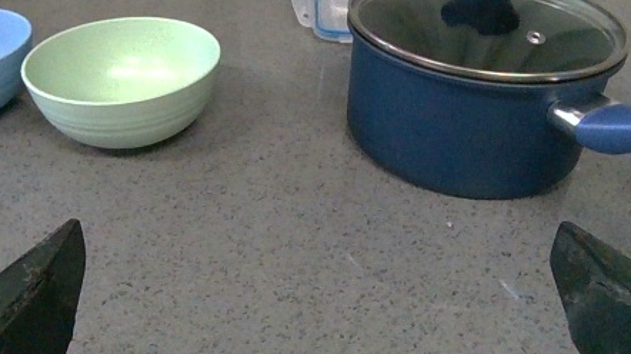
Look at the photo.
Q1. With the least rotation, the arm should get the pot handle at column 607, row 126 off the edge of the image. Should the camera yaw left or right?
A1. left

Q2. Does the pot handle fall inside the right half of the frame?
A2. yes

